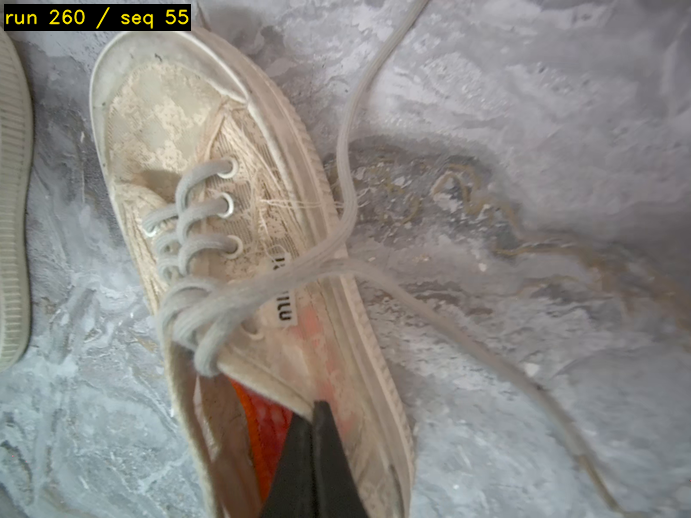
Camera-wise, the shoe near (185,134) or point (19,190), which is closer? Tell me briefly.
The shoe near (185,134).
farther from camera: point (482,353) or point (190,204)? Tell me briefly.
Point (482,353), by depth.
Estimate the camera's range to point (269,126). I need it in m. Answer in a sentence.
It's about 0.109 m away.
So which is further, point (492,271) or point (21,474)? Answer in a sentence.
The farther one is point (21,474).
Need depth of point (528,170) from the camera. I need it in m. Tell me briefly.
Depth: 0.136 m.
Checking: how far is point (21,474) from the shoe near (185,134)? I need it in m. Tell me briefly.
Straight line: 0.302 m.
